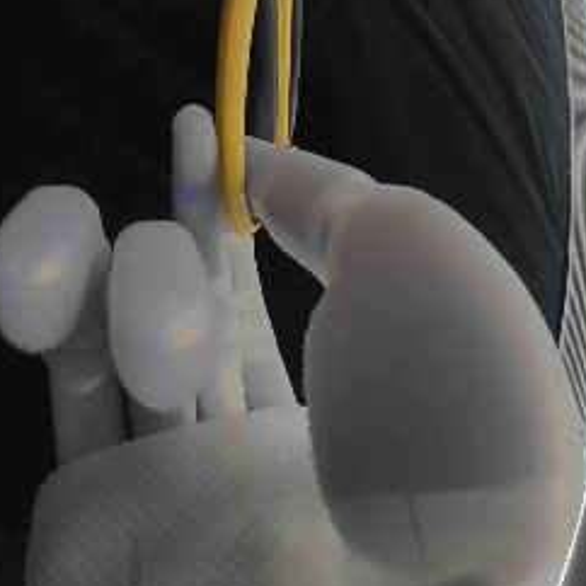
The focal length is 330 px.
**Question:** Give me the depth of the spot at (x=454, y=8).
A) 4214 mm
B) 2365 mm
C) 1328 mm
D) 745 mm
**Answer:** D

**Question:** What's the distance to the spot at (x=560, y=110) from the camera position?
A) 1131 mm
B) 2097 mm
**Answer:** A

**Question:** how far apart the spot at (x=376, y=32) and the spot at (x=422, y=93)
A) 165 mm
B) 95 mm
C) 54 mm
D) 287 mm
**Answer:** A

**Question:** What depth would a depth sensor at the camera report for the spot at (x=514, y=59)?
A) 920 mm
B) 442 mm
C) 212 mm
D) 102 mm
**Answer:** A

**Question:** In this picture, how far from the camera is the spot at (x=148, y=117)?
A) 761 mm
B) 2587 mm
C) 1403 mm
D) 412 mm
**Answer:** D

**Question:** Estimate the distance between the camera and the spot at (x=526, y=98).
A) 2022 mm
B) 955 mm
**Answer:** B

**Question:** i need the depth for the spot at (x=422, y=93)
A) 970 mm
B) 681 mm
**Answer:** B

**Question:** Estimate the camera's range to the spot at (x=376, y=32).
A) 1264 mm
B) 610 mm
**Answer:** B

